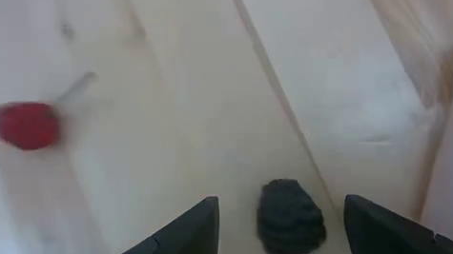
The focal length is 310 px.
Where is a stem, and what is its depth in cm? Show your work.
Location: (76, 87)
Edge pixels: (61, 102), (93, 72)
Apparent size = √((93 − 61)² + (102 − 72)²) = 44 px
Real size ≈ 2.0 cm
Depth = focal length × real size / apparent size = 310 × 2.0 / 44 = 14.1 cm
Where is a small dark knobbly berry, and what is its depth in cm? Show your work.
Location: (290, 220)
Edge pixels: (256, 224), (321, 210)
Apparent size = √((321 − 256)² + (224 − 210)²) = 66 px
Real size ≈ 2.5 cm
Depth = focal length × real size / apparent size = 310 × 2.5 / 66 = 11.7 cm
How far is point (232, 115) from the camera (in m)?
0.123
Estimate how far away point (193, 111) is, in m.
0.126
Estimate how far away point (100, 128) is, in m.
0.132
